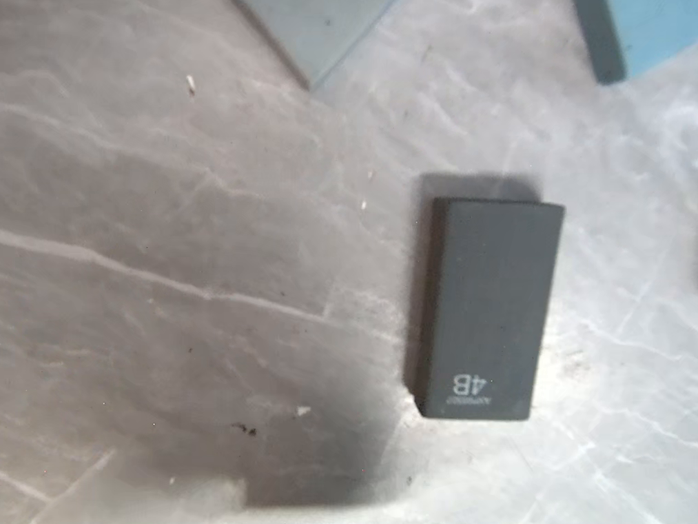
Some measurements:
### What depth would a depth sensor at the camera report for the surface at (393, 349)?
10.6 centimeters

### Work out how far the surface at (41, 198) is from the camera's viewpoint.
9.4 centimeters

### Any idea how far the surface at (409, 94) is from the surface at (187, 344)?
6.9 centimeters

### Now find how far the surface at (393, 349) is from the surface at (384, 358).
0.3 centimeters

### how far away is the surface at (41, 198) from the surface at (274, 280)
4.9 centimeters

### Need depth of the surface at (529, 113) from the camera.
10.1 centimeters

